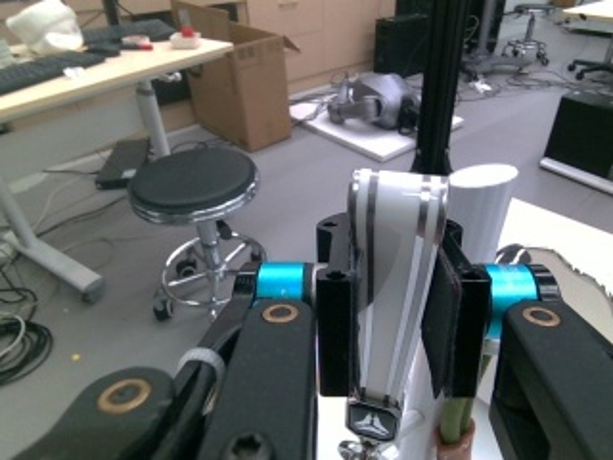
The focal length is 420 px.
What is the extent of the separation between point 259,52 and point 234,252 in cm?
106.8

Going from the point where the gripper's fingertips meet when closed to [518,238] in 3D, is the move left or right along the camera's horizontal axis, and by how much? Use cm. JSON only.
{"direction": "right", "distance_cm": 26.0}

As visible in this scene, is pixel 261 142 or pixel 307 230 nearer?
pixel 307 230

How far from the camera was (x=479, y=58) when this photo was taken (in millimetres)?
3081

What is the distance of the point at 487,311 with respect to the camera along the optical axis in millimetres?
76

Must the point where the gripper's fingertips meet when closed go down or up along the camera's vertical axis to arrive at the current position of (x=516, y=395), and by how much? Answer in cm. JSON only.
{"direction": "down", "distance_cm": 2.3}

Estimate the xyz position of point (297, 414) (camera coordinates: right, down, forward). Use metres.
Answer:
(-0.001, 0.023, 0.051)

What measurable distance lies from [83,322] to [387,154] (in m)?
1.408

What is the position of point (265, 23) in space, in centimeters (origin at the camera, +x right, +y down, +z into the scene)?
(-23.4, -119.4, 242.0)

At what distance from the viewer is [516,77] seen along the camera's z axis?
2.977 metres

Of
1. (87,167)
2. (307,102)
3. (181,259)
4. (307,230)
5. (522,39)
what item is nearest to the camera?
(181,259)

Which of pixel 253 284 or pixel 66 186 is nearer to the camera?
pixel 253 284

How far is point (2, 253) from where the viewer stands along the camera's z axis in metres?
1.524

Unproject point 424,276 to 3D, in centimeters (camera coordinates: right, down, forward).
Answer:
(2.4, 1.0, 8.4)

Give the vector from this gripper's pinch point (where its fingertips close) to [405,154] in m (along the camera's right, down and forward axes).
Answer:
(0.468, -0.380, 1.901)

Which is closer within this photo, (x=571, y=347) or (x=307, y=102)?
(x=571, y=347)

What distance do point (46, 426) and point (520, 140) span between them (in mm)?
2283

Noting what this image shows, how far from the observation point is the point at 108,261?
149.4cm

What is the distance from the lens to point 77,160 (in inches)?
84.25

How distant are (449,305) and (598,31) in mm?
5092

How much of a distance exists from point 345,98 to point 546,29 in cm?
299.0

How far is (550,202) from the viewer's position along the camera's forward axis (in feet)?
5.454

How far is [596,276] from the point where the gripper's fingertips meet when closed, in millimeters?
455

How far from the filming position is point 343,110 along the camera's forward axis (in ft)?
7.260

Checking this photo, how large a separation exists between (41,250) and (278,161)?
3.371 feet

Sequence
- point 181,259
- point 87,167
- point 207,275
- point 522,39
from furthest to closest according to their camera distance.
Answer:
point 522,39 → point 87,167 → point 181,259 → point 207,275

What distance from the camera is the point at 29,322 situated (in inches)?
49.64
